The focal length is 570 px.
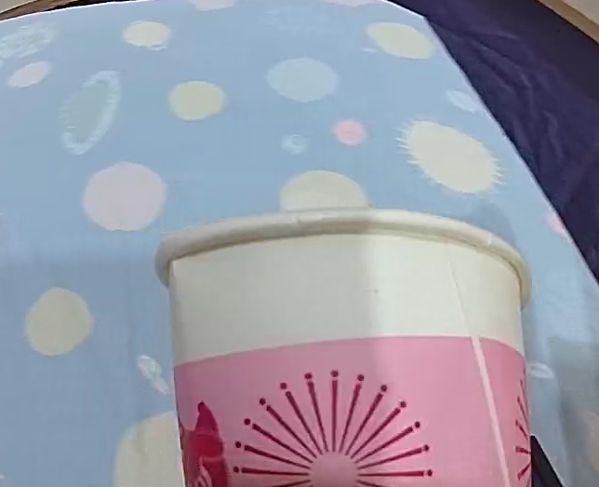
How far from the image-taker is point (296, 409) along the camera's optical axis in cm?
7.7

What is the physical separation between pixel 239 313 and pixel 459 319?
3.2 cm

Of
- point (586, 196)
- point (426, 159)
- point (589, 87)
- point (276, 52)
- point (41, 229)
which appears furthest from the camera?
point (586, 196)

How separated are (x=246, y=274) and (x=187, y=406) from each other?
2.4cm

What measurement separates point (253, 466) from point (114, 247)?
0.716 ft

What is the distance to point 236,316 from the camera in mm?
82

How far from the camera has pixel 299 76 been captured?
1.218 feet

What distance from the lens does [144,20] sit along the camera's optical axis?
0.401 metres

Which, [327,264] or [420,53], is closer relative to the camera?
[327,264]

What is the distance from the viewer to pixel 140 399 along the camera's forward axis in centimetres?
22.8

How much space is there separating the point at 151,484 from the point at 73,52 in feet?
0.990

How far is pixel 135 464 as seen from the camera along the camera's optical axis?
0.210 metres

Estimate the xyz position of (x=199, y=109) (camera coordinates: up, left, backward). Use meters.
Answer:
(0.082, 0.062, -0.341)

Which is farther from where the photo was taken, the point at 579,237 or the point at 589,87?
the point at 579,237

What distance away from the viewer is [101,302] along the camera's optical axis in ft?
0.842

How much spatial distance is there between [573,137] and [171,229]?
1.636 feet

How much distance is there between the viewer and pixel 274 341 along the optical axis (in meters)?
0.079

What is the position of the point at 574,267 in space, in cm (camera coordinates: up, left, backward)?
(-1.2, -15.8, -30.4)

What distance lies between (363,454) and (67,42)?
0.396 m

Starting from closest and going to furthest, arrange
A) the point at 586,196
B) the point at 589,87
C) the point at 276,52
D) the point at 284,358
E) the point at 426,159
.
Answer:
1. the point at 284,358
2. the point at 426,159
3. the point at 276,52
4. the point at 589,87
5. the point at 586,196

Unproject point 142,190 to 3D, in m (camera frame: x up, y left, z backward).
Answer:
(0.029, 0.084, -0.300)

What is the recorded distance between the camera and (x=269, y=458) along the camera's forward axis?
0.077 metres
